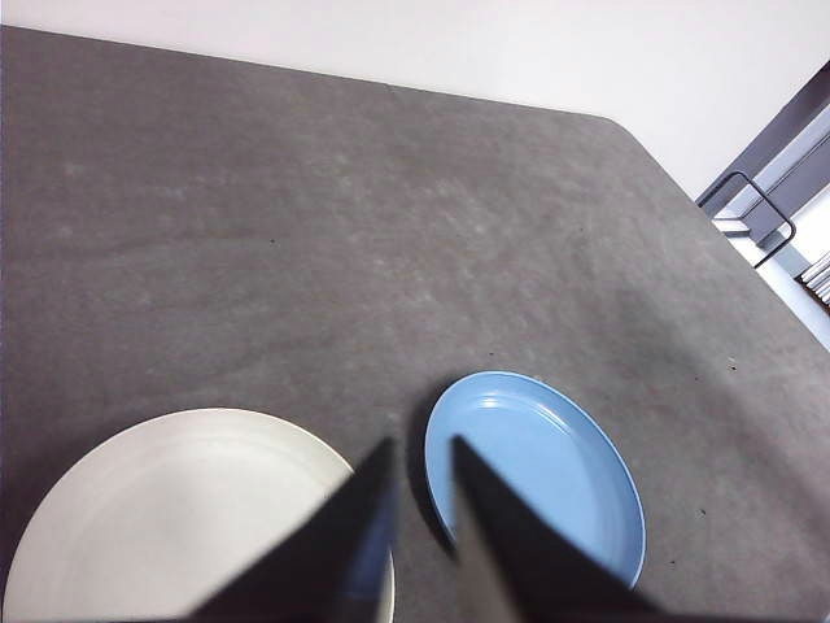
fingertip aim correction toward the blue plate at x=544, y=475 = right 10 centimeters, down 23 centimeters
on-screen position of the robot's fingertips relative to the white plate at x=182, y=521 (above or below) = above
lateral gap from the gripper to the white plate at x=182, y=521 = left 15 centimeters
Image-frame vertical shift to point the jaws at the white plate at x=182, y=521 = down
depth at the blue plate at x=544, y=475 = 50 centimeters
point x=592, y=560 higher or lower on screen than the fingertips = lower
